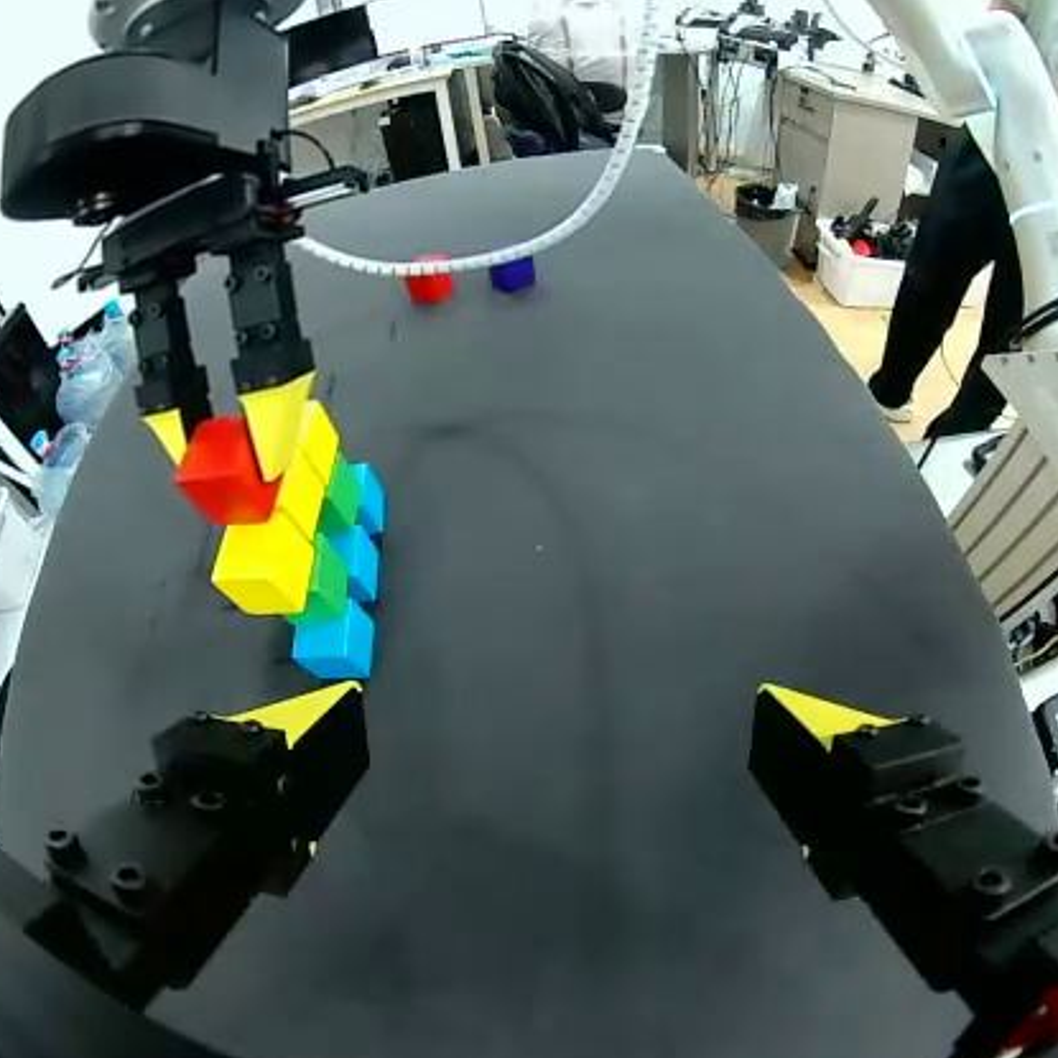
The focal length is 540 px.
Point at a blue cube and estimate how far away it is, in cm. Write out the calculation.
Position in the image: (355, 546)
Opposite edges: (348, 528), (373, 601)
Apparent span = √((373 - 348)² + (601 - 528)²) = 77 px
Actual span ≈ 3.9 cm
Depth = focal length · actual span / apparent span = 540 · 3.9 / 77 = 27.4 cm
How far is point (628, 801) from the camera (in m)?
0.20
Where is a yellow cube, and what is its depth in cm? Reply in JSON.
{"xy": [263, 562], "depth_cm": 18.3}
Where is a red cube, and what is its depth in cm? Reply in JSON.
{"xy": [217, 472], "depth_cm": 16.3}
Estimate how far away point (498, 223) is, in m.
0.52
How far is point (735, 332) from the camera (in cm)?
37.7
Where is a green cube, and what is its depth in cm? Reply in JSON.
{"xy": [325, 597], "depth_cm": 21.6}
